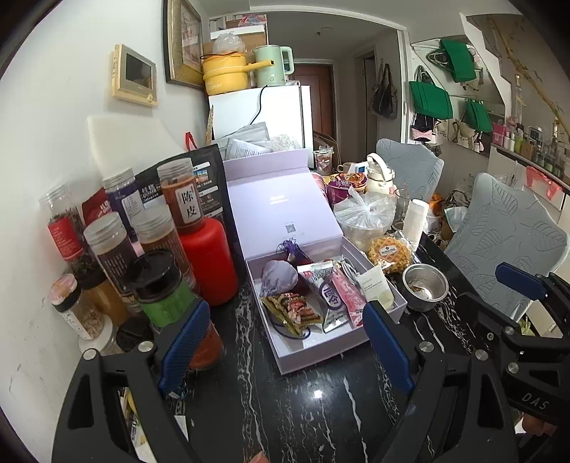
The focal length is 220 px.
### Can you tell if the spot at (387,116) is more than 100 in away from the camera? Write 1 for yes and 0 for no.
0

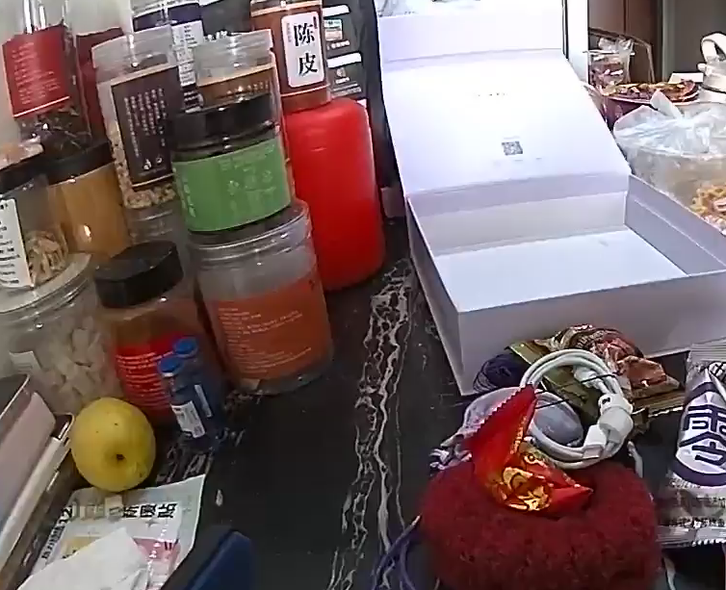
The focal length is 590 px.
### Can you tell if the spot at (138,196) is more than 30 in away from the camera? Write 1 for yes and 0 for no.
0

